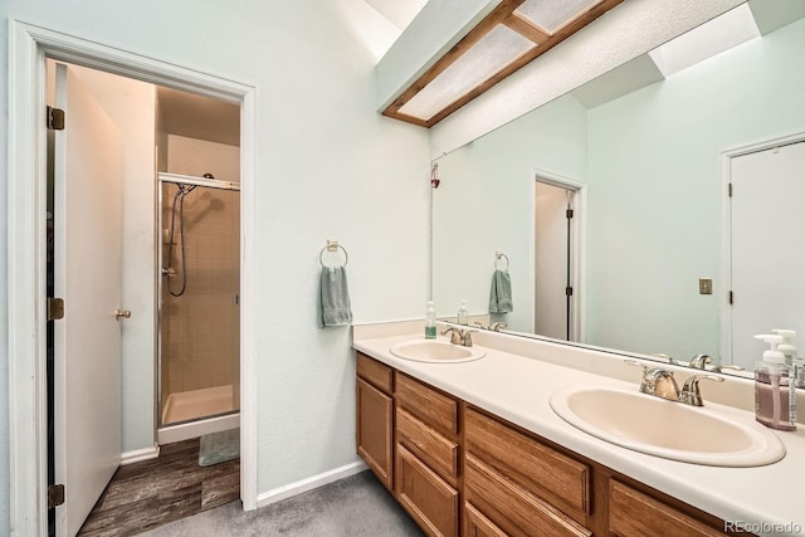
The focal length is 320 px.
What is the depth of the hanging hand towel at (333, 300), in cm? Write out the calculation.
Edge pixels: (332, 266), (337, 326)
Real size ≈ 32.3 cm
Apparent size = √((337 - 332)² + (326 - 266)²) = 60 px
Distance = focal length · real size / apparent size = 320 · 32.3 / 60 = 172.3 cm
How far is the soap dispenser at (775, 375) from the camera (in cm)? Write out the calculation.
Edge pixels: (774, 332), (775, 429)
Real size ≈ 23.7 cm
Apparent size = √((775 - 774)² + (429 - 332)²) = 97 px
Distance = focal length · real size / apparent size = 320 · 23.7 / 97 = 78.2 cm
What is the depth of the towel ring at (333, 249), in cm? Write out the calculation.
Edge pixels: (318, 256), (348, 256)
Real size ≈ 16.6 cm
Apparent size = 348 - 318 = 30 px
Distance = focal length · real size / apparent size = 320 · 16.6 / 30 = 177.1 cm
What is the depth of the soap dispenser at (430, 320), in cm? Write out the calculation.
Edge pixels: (430, 301), (430, 339)
Real size ≈ 22.3 cm
Apparent size = 339 - 301 = 38 px
Distance = focal length · real size / apparent size = 320 · 22.3 / 38 = 187.8 cm
